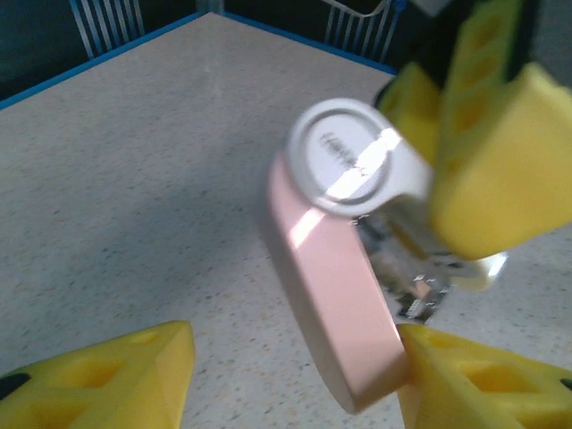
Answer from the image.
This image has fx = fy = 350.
Point column 472, row 68 lies at roughly 0.085 m from the camera.
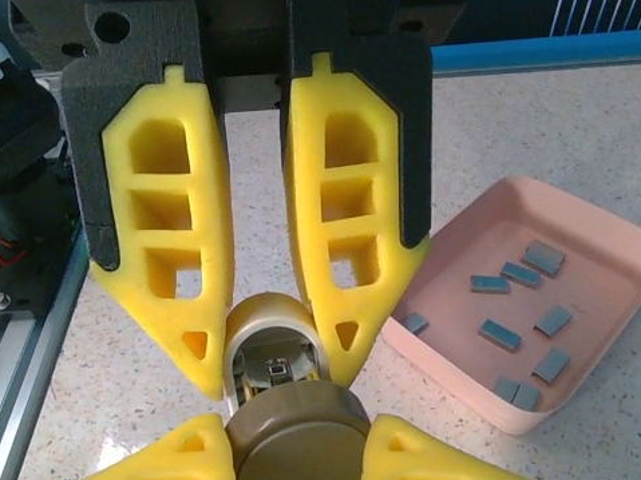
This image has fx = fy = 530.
Point column 158, row 6 lies at roughly 0.092 m from the camera.
